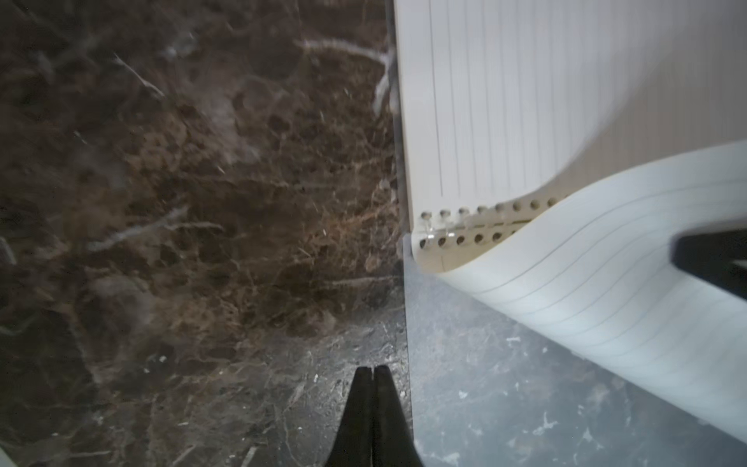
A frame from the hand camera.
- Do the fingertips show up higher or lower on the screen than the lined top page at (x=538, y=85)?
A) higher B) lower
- B
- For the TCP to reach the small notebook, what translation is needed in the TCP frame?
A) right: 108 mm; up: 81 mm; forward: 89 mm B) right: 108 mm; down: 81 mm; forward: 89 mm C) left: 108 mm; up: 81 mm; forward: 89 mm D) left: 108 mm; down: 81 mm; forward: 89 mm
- A
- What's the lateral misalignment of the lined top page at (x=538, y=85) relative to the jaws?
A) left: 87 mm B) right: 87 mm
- B
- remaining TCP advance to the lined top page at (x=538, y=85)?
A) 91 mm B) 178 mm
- A
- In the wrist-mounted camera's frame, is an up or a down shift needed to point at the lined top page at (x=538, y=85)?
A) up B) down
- A
